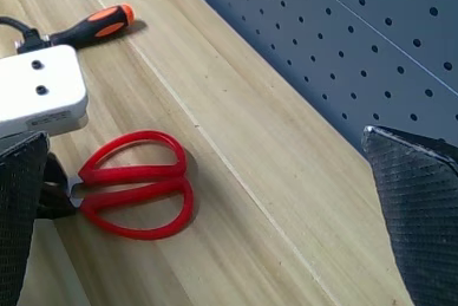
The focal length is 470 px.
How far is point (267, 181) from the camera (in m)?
0.362
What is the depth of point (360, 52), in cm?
35.6
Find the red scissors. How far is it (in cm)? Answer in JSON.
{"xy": [163, 180], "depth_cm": 35.6}
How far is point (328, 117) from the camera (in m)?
0.423
